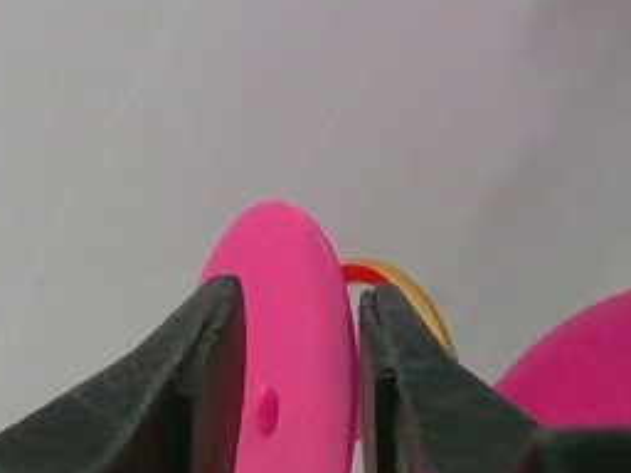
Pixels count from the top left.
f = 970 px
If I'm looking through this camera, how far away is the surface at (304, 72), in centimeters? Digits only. 27.8
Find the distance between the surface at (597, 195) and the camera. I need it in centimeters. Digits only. 36.4
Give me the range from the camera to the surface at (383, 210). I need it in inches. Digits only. 13.1
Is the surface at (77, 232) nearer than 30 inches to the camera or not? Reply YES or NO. YES
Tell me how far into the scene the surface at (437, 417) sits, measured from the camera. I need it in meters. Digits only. 0.090
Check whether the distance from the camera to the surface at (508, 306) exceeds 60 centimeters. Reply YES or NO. NO
